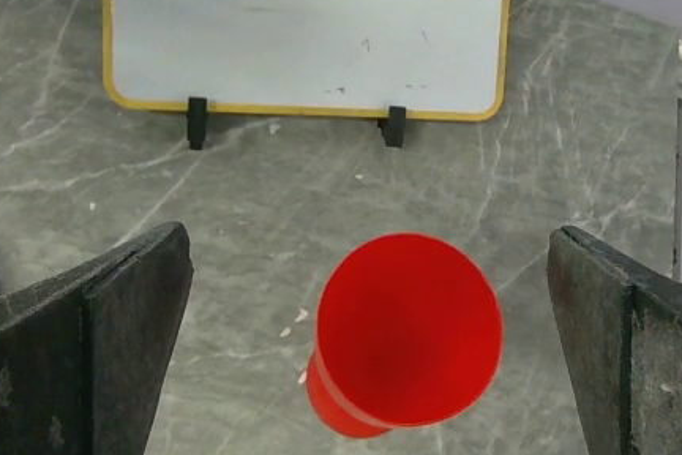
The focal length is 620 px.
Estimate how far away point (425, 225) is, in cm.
47.4
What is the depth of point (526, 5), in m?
0.60
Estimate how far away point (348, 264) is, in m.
0.28
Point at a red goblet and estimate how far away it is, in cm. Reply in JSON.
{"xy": [408, 332], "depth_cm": 27.9}
